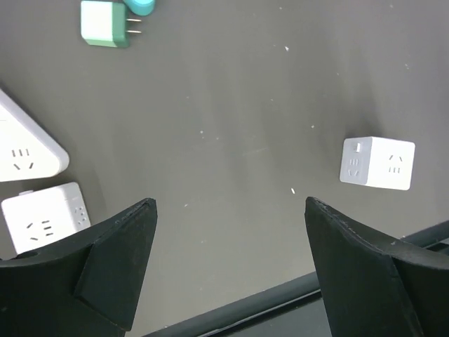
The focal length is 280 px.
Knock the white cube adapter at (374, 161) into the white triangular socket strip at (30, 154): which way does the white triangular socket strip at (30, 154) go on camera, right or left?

left

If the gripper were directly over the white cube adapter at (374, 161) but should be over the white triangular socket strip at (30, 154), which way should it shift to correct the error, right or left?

left

